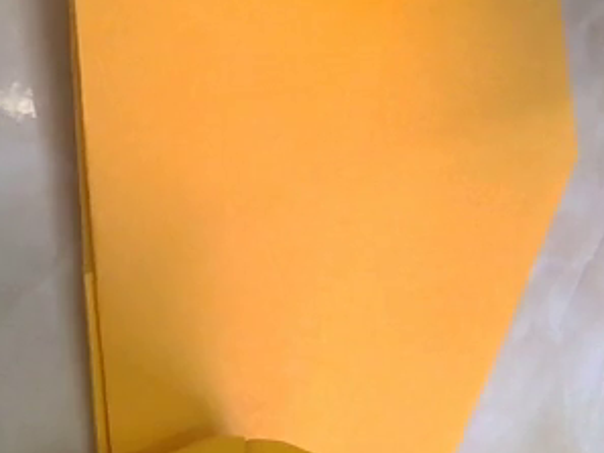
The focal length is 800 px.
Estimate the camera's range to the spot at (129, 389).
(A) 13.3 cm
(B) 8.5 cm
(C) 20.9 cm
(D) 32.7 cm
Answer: B
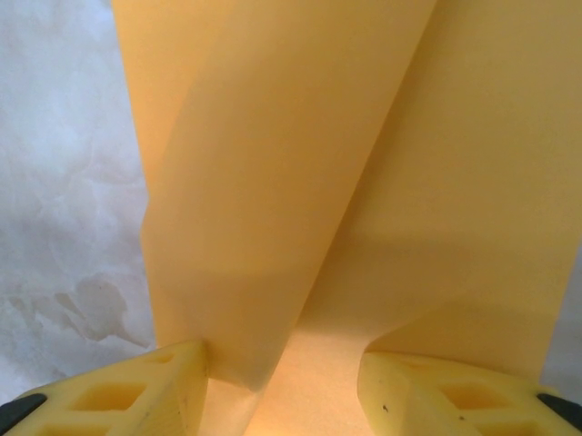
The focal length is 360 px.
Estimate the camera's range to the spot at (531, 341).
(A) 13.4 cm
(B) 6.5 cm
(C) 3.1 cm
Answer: B
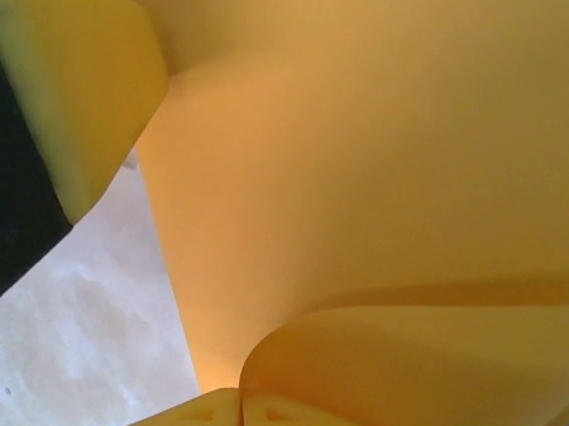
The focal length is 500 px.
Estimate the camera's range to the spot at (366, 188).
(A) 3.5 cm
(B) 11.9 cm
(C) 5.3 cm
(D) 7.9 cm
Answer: D
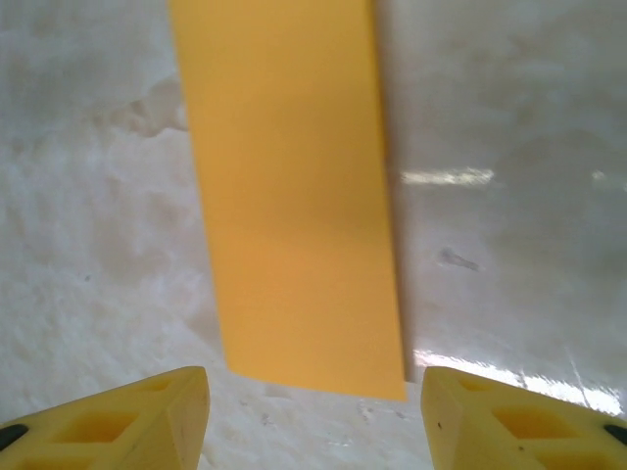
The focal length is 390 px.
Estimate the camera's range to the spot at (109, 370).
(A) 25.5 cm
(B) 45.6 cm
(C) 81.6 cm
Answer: A
